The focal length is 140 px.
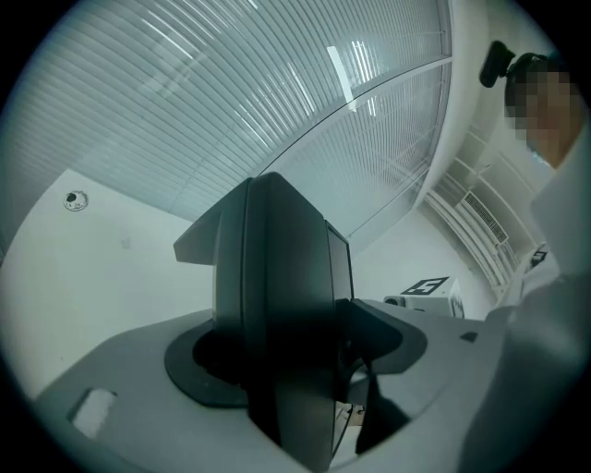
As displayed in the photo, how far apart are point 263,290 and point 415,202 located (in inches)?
100.40

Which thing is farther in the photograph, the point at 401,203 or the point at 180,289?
the point at 401,203

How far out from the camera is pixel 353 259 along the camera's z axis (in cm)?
217.4

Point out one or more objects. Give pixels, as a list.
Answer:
- telephone (277, 296)

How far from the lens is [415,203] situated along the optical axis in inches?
70.39

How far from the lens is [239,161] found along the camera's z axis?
403mm

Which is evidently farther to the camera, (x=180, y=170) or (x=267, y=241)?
(x=180, y=170)

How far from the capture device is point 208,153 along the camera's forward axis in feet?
1.097

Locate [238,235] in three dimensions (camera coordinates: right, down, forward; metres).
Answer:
(-0.039, 0.000, 0.090)

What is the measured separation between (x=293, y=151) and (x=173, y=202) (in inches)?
17.42

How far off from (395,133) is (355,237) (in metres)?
1.102

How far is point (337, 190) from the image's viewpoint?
29.47 inches

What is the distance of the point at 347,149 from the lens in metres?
0.551

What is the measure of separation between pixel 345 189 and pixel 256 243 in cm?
80.5

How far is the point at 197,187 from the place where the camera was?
1.283ft

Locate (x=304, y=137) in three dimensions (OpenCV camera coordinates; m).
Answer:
(0.025, -0.318, 0.395)

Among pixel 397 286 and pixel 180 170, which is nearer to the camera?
pixel 180 170

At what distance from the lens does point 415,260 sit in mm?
1866
